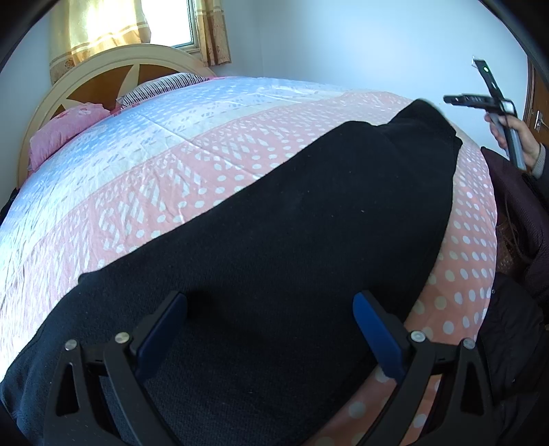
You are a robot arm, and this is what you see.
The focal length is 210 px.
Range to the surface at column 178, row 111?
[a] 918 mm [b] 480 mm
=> [b] 480 mm
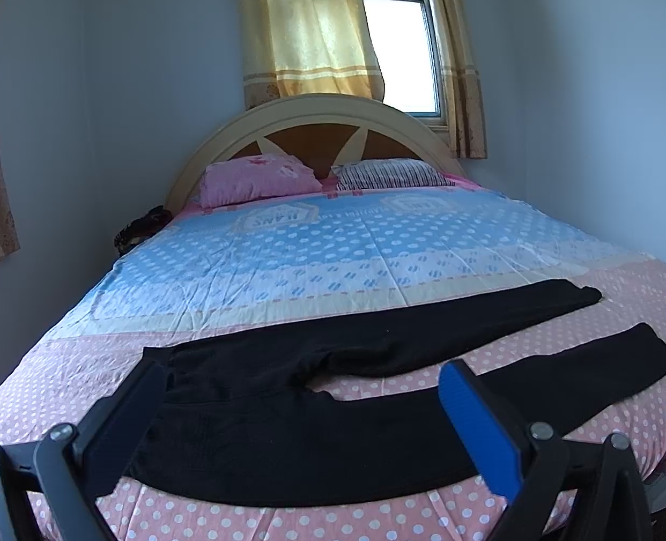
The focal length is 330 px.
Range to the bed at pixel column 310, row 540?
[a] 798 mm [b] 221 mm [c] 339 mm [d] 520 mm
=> [b] 221 mm
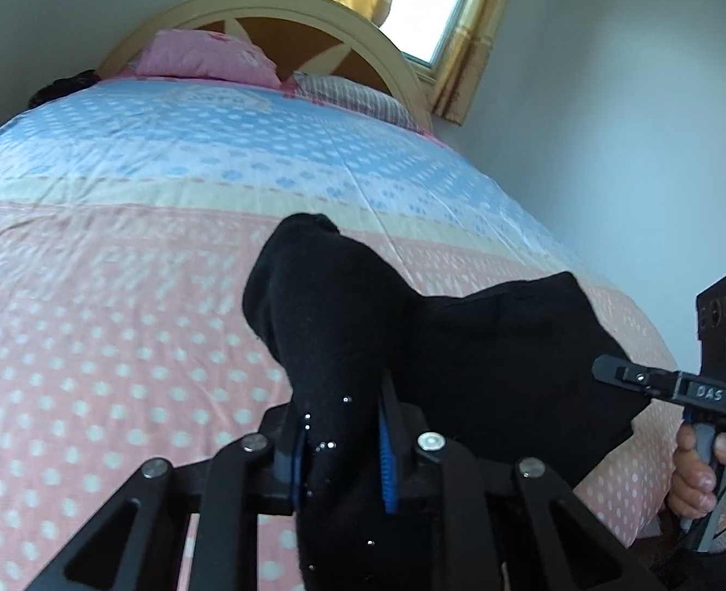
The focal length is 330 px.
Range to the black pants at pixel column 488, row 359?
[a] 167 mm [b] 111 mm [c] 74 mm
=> [a] 167 mm
